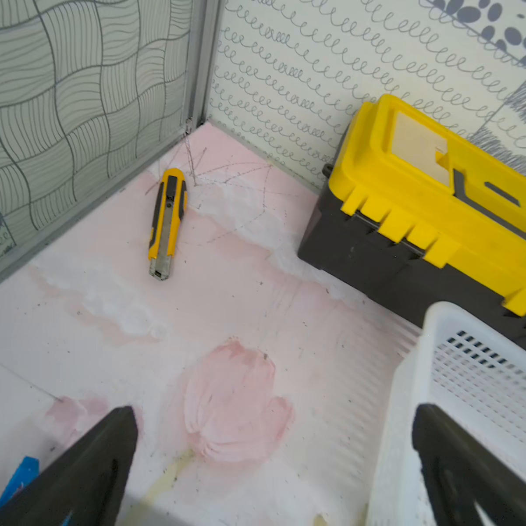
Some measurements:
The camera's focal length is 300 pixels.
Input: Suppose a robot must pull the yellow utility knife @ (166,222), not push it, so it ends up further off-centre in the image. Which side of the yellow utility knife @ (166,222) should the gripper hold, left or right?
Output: left
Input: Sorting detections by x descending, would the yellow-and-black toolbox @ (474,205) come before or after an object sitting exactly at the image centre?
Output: before
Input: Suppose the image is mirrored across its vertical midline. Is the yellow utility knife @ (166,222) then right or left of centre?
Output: right
